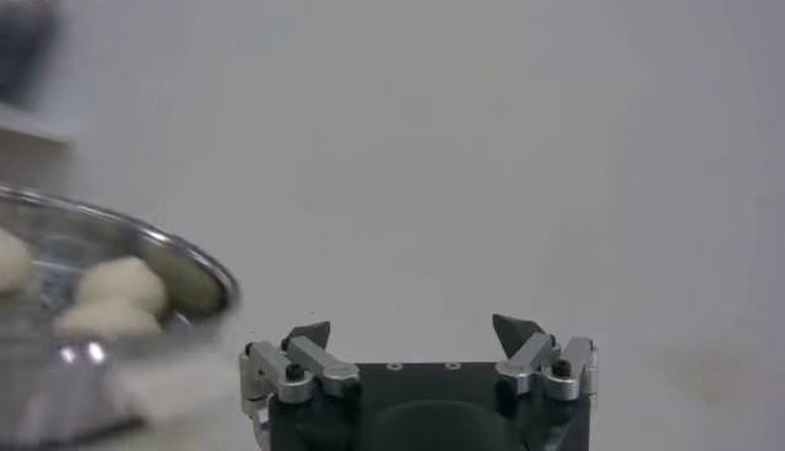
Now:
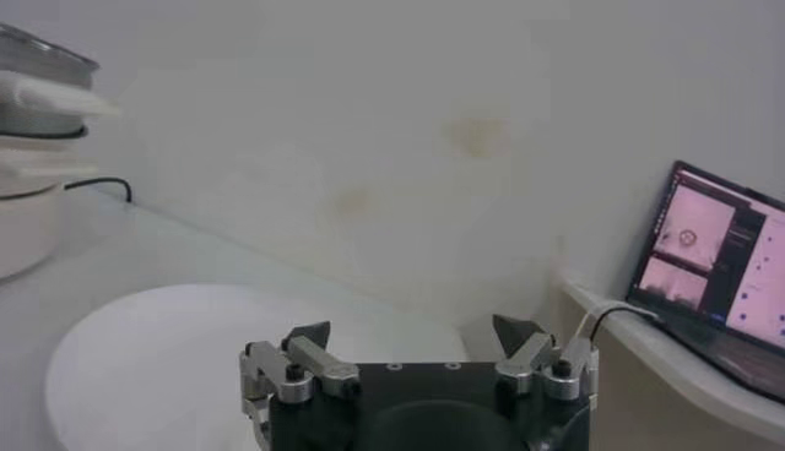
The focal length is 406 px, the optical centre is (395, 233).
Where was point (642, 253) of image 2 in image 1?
out of view
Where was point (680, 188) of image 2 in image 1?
out of view
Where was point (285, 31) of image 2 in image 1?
[448, 215]
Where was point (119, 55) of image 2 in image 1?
[277, 232]
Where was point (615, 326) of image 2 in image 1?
out of view
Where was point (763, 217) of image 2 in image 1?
out of view
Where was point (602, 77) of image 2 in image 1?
out of view
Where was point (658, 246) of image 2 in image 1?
out of view
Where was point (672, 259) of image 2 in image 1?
out of view
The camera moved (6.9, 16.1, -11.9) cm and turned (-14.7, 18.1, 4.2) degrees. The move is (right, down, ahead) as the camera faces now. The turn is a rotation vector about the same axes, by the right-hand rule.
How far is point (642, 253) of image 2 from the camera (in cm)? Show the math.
Match in image 1: out of view, so can't triangulate
Depth by eye ≈ 68.0 cm
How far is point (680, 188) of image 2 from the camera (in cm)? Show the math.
Match in image 1: out of view, so can't triangulate
Depth by eye ≈ 67.8 cm
